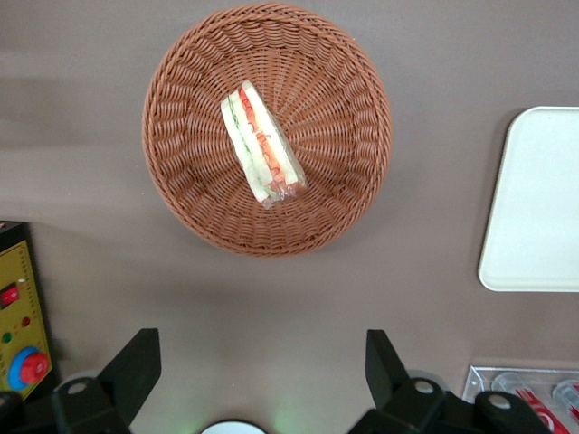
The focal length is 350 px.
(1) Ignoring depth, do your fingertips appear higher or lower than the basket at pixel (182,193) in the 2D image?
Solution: Lower
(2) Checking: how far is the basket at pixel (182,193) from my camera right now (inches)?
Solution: 17.7 inches
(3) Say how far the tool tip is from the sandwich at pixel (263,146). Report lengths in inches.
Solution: 9.6 inches
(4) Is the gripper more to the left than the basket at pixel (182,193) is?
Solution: Nope
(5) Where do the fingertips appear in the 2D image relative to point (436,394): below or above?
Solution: Above
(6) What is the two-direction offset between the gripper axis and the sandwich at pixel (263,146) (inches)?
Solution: Left by 0.6 inches; up by 3.8 inches
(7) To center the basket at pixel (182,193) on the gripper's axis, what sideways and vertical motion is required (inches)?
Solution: Left by 5.0 inches; up by 1.6 inches
